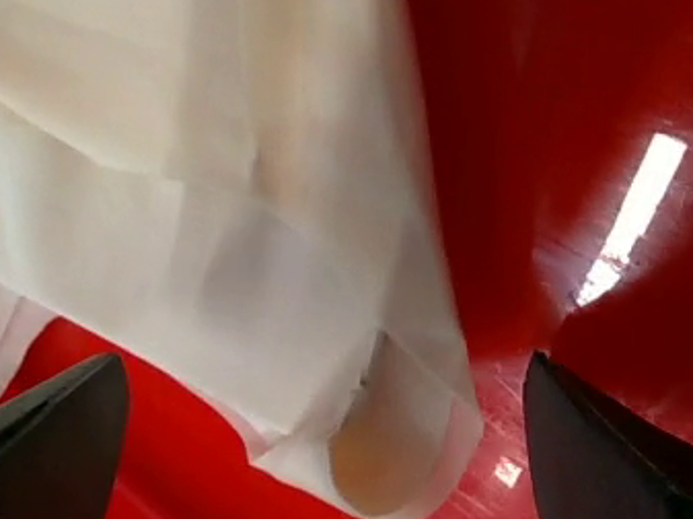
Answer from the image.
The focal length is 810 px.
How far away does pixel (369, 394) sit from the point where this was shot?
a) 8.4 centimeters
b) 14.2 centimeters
b)
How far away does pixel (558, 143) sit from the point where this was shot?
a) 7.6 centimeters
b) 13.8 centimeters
b)
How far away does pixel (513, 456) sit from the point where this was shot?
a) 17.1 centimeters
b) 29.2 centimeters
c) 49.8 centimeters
a)
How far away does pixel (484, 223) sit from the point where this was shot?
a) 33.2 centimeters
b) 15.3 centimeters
b)
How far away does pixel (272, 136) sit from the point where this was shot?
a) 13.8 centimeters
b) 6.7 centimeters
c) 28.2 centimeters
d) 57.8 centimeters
a)
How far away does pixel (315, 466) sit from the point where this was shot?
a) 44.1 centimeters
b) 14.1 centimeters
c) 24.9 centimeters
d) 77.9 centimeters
b)
